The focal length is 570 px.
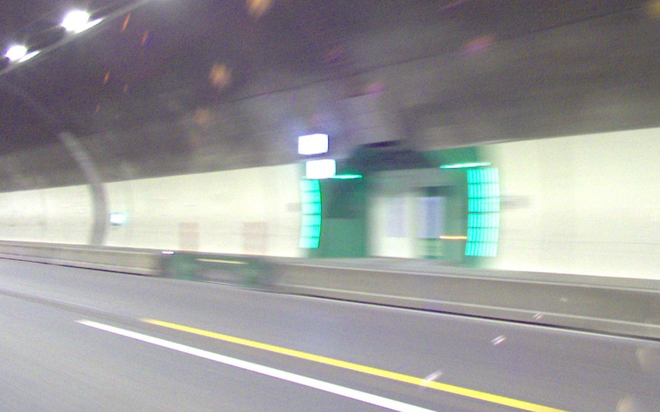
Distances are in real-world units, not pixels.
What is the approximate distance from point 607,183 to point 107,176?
71.9 feet

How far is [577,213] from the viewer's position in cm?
1208

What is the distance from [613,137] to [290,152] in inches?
378

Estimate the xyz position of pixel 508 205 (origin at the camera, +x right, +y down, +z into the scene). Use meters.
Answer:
(4.25, -0.02, 13.20)

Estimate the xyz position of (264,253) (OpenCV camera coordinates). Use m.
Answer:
(-2.16, 1.58, 19.26)

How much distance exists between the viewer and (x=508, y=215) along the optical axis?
13.1 metres

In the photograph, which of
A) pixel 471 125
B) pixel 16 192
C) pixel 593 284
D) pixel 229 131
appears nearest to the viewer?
pixel 593 284

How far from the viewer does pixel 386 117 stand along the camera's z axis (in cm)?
1470

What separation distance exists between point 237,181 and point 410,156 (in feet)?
25.0

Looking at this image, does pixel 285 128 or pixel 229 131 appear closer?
pixel 285 128

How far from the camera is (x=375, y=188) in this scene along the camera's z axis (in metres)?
17.6

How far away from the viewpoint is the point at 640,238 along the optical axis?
11136mm

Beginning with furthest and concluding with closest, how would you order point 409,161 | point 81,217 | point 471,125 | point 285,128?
point 81,217 > point 285,128 > point 409,161 > point 471,125

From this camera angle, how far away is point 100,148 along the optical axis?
25165mm

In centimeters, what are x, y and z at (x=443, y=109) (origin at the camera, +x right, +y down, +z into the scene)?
(277, -226, 1355)

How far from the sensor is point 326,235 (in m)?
17.7

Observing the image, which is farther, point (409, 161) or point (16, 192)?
point (16, 192)

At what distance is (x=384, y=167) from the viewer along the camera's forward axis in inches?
675

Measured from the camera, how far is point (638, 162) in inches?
437

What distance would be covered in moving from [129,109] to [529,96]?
1516 centimetres

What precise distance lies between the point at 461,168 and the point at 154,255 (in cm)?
1499

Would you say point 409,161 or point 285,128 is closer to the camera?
point 409,161

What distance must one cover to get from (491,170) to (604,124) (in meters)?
2.84
